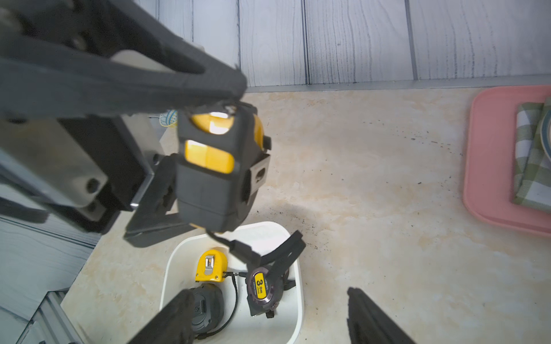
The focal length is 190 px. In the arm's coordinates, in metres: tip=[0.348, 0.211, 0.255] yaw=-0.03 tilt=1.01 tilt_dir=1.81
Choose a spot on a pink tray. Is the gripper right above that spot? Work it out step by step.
Pink tray: at (492, 124)
Spot straight below the gripper: (333, 294)
Offset right in the picture: about 0.268 m
Offset up in the picture: about 0.220 m
Picture right, in the arm's axes = (cos(yaw), sin(yaw)) = (cos(-0.03), sin(-0.03)) = (1.000, -0.030)
Picture up, in the arm's axes = (-sin(yaw), cos(yaw)) = (0.030, 1.000)
Move = offset right * picture right + offset up * picture up = 0.268 * (1.000, -0.030) + 0.220 * (0.030, 1.000) = (0.275, 0.212) m
Target = tip + move = (0.348, 0.211) + (0.275, 0.212) = (0.623, 0.423) m
Length of the move = sqrt(0.275^2 + 0.212^2) = 0.347 m
Lined up (within 0.02 m)? 0.347 >= 0.02, so no
